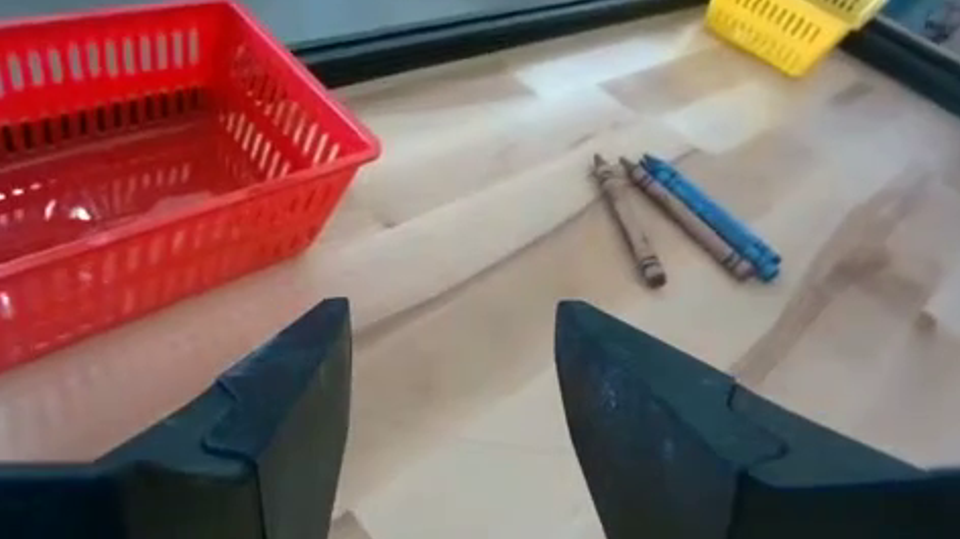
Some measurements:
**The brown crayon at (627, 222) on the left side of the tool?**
no

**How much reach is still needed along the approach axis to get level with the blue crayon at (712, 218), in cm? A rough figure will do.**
23 centimetres

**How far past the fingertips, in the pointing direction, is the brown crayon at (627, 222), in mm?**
215 millimetres

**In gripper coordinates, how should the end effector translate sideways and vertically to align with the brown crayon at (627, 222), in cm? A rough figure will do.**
11 centimetres right; 6 centimetres down

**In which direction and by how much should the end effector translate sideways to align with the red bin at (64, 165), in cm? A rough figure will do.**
15 centimetres left

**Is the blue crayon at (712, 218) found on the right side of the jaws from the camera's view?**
yes

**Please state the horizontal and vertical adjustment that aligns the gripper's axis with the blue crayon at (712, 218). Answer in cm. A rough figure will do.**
15 centimetres right; 6 centimetres down

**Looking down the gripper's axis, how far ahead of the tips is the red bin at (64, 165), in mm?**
159 millimetres

